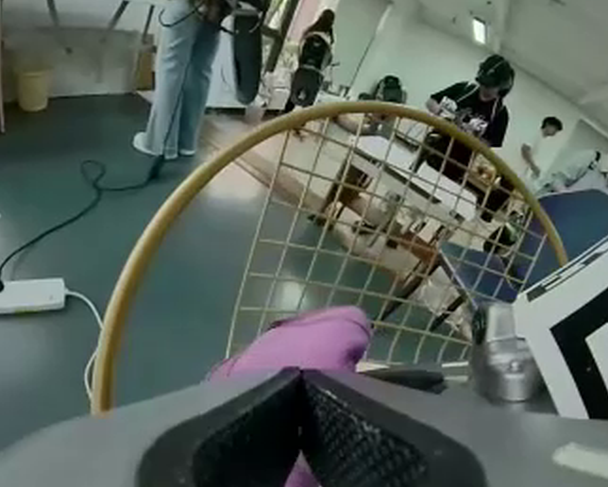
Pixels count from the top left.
Operator: Point x=269, y=380 or point x=121, y=70: which one is farther away from the camera? Tell me briefly.
Robot: Given point x=269, y=380 and point x=121, y=70, the farther one from the lens is point x=121, y=70.
Operator: So how far away from us is the cloth at x=301, y=344 in this picture in mm? Tell me briefly.
Robot: The camera sees the cloth at x=301, y=344 at a depth of 155 mm.
Operator: I'd like to know which is nearer the camera: point x=276, y=42 or point x=172, y=268. Tell me briefly.
Robot: Weighing point x=276, y=42 against point x=172, y=268 for camera distance, the nearer is point x=172, y=268.
Operator: Tell me how far into the scene point x=214, y=27 sits, measured from the camera. Answer in mm. Tell me briefly.
Robot: The camera sees point x=214, y=27 at a depth of 1039 mm.
Operator: For point x=253, y=450 and point x=201, y=336, which is farther from the camera? Tell me briefly.
Robot: Between point x=253, y=450 and point x=201, y=336, the object deeper in the scene is point x=201, y=336.
Operator: The cloth at x=301, y=344 to point x=276, y=42, how far in mm? Tell me briefly.
Robot: Straight-line distance, the cloth at x=301, y=344 to point x=276, y=42: 4107 mm.
Operator: How far is it from point x=214, y=27 over to point x=253, y=450 in mm? Tell me briefly.
Robot: A string stretched from point x=214, y=27 to point x=253, y=450 would measure 1455 mm.
